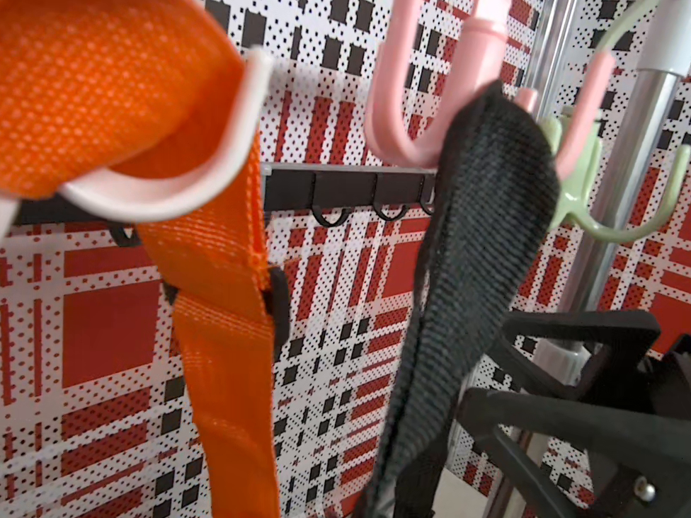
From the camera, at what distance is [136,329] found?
0.362 meters

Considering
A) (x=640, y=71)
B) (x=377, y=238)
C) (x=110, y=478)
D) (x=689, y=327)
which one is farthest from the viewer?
(x=689, y=327)

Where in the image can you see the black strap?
[482,204]

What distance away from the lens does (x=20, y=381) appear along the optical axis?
0.311 metres

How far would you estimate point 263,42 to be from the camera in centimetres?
35.0

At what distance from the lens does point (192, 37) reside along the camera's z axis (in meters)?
0.072

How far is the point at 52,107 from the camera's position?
0.208 ft

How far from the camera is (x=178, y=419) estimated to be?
1.409 feet

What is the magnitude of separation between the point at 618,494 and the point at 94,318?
322 millimetres

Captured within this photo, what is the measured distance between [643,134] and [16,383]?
39.7 cm

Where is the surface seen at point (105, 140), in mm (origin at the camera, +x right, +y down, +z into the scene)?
(-36, -17, 73)

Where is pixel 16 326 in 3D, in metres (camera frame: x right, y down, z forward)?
(-0.205, 0.040, 0.297)

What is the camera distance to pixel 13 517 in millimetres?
344

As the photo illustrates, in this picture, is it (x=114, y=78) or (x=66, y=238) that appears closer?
(x=114, y=78)

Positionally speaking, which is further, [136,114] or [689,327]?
[689,327]

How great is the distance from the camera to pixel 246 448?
17.7 centimetres

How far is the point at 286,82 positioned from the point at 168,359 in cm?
23.1
